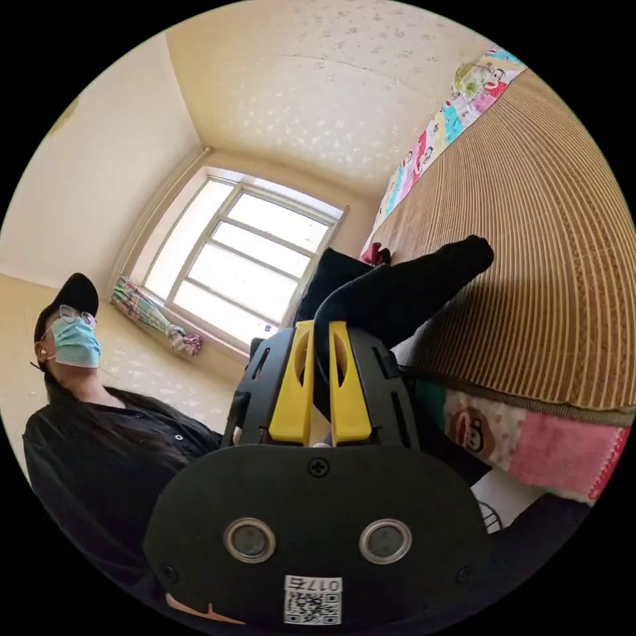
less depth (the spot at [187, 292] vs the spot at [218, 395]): The spot at [218, 395].
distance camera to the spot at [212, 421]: 3 ft.
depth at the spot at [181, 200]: 5 ft.
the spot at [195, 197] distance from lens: 6 ft.
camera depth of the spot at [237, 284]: 6 ft.
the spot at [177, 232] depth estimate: 6 ft.
